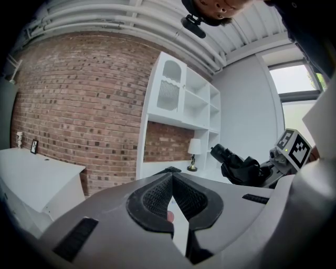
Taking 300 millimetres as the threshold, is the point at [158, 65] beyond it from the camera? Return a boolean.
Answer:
true
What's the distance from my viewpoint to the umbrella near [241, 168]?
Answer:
135 millimetres
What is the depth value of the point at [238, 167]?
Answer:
142 millimetres
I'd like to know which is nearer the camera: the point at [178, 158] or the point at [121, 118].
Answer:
the point at [121, 118]
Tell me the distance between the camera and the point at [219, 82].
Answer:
1298 millimetres
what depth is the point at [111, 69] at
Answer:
602 millimetres
